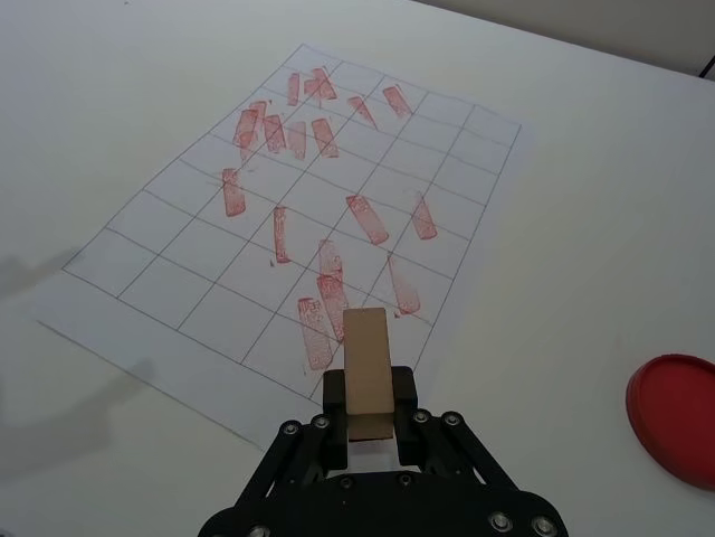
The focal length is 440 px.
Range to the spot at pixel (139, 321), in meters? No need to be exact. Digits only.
0.24
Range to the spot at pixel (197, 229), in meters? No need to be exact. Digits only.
0.27
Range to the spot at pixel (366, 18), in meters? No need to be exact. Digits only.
0.39
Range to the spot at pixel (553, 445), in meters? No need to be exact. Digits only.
0.21
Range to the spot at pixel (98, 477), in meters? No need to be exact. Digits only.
0.20
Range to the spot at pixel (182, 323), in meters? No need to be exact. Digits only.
0.24
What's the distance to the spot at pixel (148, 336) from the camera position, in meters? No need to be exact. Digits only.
0.23
